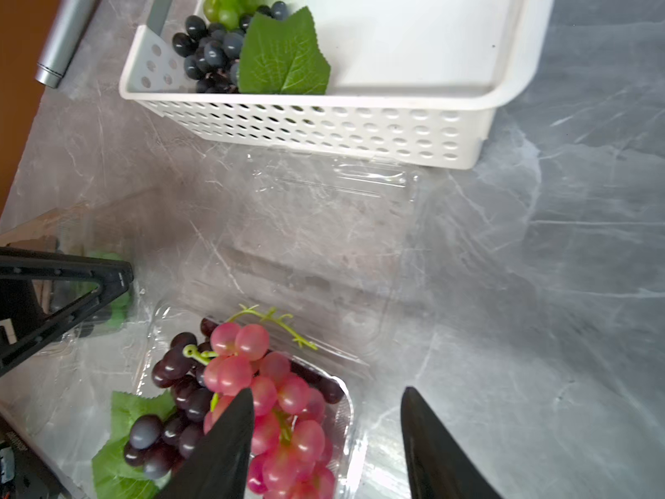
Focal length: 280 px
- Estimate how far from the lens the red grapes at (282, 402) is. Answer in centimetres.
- 16.0 cm.
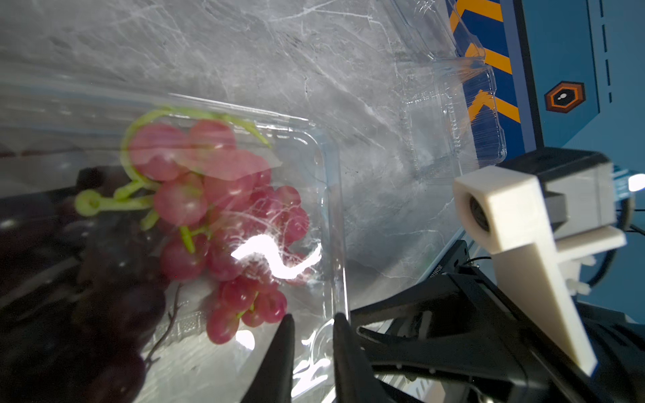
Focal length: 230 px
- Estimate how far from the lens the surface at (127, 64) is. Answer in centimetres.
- 12.6 cm.
